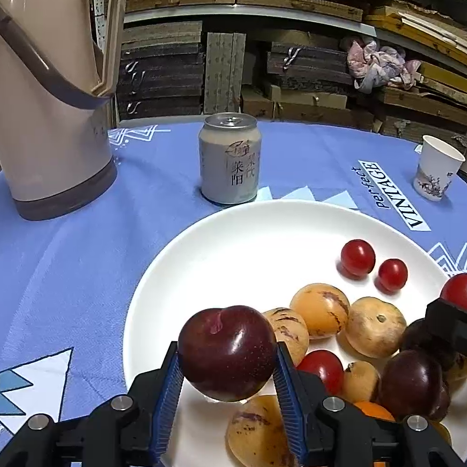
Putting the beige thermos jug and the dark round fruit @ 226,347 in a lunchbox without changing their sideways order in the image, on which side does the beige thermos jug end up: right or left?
Left.
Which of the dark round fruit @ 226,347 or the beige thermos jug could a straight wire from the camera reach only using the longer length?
The beige thermos jug.
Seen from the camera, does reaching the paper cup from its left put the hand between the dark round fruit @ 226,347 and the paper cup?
Yes.
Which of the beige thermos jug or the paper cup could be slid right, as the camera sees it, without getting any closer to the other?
The paper cup.
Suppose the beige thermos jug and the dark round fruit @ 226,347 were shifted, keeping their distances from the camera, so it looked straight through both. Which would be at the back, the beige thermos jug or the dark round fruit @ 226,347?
The beige thermos jug.
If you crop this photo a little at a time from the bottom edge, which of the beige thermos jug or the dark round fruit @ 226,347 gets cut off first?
The dark round fruit.
